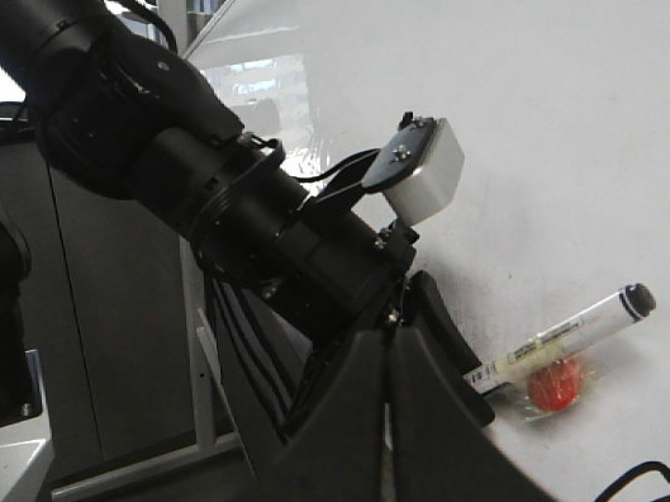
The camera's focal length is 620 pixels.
Input: Estimate how far from the lens the marker is. Tell me briefly.
Output: Estimated at 27.7 cm.
